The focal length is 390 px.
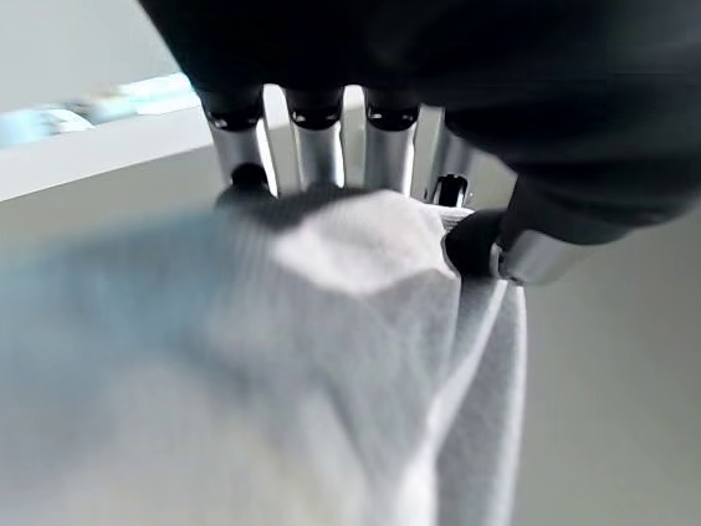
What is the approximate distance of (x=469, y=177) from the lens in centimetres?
12.5

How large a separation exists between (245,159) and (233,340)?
7.1cm

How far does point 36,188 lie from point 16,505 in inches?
22.66

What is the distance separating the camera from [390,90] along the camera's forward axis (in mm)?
79

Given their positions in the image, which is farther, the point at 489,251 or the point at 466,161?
the point at 466,161

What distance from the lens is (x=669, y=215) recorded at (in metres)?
0.055

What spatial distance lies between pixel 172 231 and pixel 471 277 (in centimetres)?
7.7

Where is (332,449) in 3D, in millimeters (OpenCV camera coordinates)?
(-3, 36, 73)

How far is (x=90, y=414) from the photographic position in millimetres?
80

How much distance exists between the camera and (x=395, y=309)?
86 millimetres

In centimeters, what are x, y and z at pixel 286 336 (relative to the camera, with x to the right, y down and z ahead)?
(-1.4, 1.6, 8.6)

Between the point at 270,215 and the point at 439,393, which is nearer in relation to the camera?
the point at 439,393

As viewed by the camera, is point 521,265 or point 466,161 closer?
point 521,265

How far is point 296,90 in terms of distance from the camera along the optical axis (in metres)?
0.082

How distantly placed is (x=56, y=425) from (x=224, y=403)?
32 mm

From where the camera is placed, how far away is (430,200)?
0.126m

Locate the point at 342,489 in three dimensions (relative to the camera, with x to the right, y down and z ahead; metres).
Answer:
(-0.001, 0.041, 0.070)

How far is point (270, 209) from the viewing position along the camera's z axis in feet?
0.331

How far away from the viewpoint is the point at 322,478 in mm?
71

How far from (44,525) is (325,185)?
88 mm
